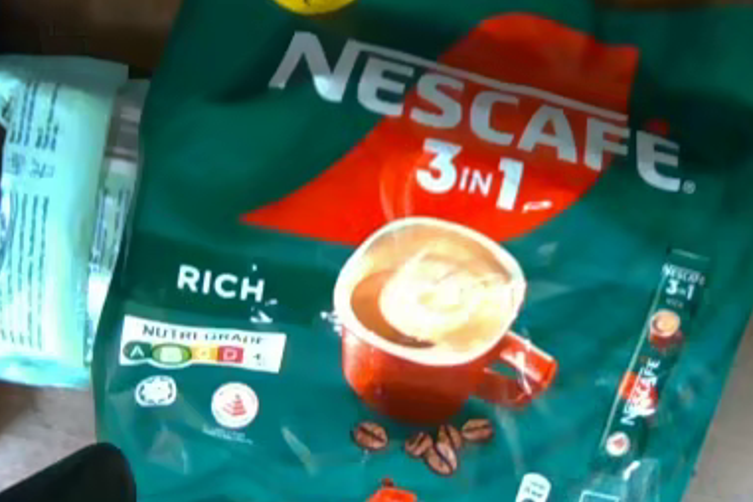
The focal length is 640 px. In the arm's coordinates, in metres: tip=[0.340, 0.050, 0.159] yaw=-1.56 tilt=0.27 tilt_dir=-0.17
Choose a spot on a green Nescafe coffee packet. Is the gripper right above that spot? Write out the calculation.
Green Nescafe coffee packet: at (453, 228)
Where the gripper would land: (450, 295)
Error right in the image: about 0.000 m
Error up in the image: about 0.021 m
Image right, in the arm's axes = (cos(yaw), sin(yaw)) = (cos(-1.56), sin(-1.56)) = (0.011, -1.000)
Image up, in the arm's axes = (-sin(yaw), cos(yaw)) = (1.000, 0.011)
Move = error right * image right + error up * image up = 0.000 * (0.011, -1.000) + 0.021 * (1.000, 0.011) = (0.021, 0.000) m
New position = tip + move = (0.340, 0.050) + (0.021, 0.000) = (0.361, 0.050) m
Distance to move = sqrt(0.021^2 + 0.000^2) = 0.021 m
Lined up (within 0.02 m)? 0.021 >= 0.02, so no
